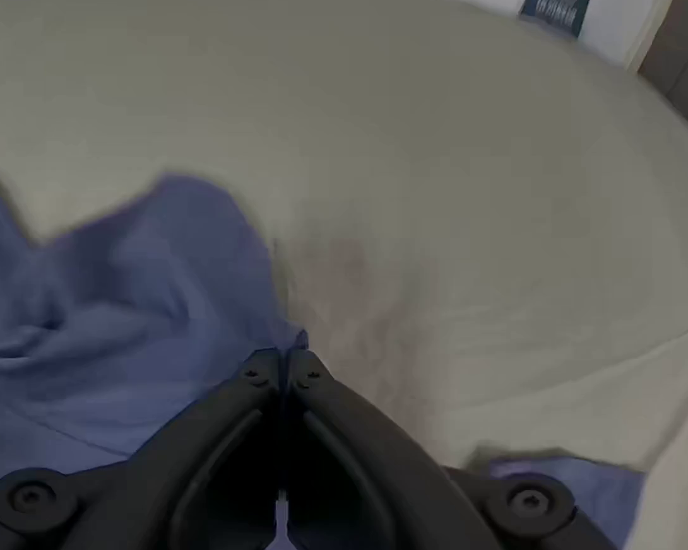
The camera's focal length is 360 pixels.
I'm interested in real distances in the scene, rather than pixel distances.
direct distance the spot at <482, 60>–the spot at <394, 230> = 0.489 m
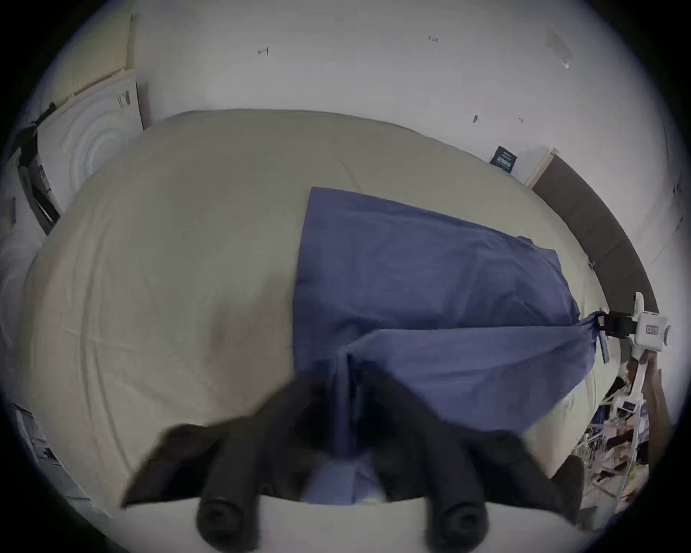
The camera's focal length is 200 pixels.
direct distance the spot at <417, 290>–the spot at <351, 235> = 0.096 m
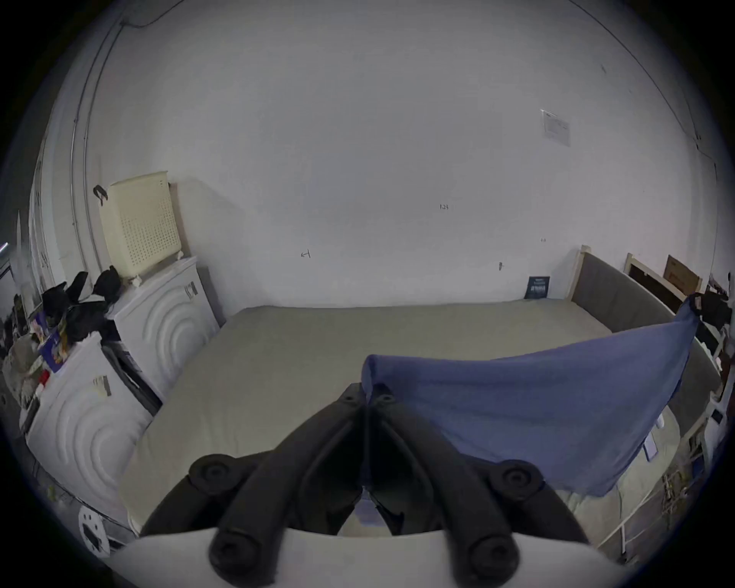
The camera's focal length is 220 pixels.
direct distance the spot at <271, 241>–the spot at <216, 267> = 0.416 m
